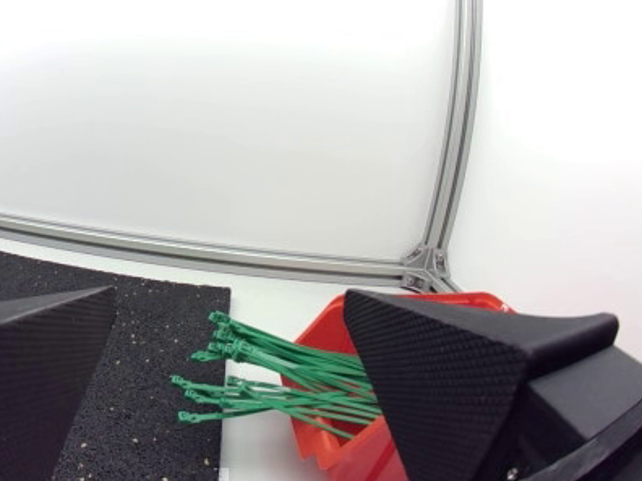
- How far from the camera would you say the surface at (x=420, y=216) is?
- That's 69.8 cm.
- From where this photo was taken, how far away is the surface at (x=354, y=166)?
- Somewhere near 64.1 cm.
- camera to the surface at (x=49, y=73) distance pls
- It's roughly 46.8 cm from the lens.
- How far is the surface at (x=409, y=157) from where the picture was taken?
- It's about 65.5 cm away.
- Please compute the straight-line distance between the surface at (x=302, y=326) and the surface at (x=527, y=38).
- roughly 54.5 cm
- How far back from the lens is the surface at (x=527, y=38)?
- That's 43.7 cm.
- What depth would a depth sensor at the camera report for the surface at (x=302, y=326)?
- That's 50.4 cm.
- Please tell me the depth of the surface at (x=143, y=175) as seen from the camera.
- 57.2 cm from the camera.
